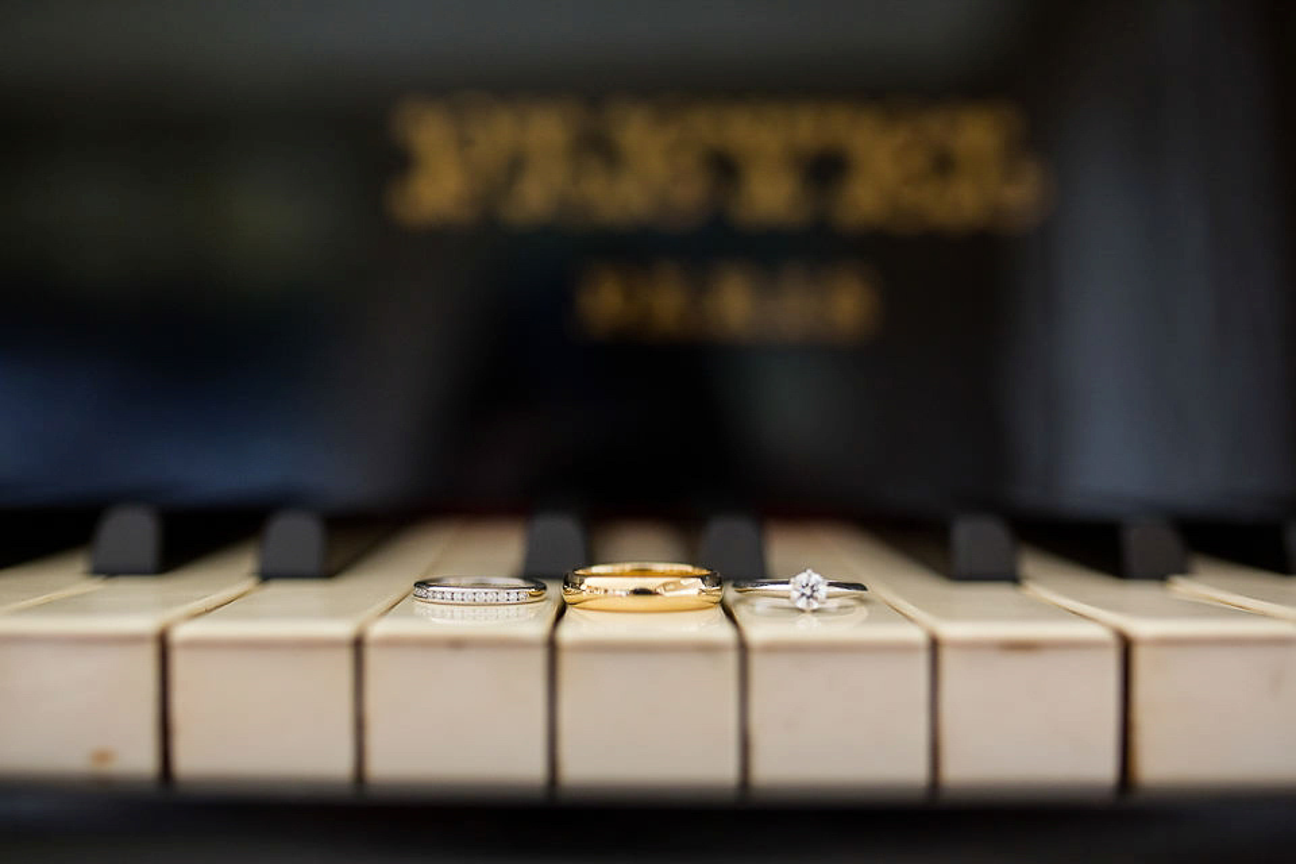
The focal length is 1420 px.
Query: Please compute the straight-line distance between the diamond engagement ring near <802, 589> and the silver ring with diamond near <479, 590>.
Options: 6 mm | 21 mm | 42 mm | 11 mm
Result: 42 mm
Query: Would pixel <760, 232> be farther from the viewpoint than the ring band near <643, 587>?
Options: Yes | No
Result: Yes
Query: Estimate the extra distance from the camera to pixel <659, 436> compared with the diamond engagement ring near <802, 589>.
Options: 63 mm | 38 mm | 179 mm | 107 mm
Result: 63 mm
